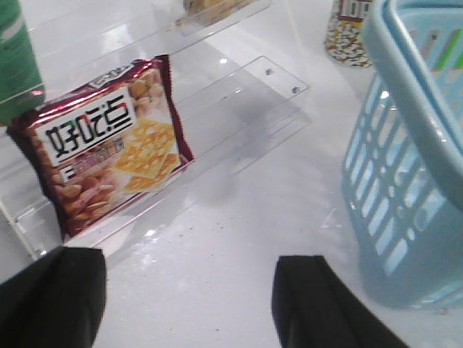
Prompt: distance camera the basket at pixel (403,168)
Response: approx. 299 mm

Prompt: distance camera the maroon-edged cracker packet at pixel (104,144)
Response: approx. 346 mm

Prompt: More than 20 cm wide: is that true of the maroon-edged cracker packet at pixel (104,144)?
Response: no

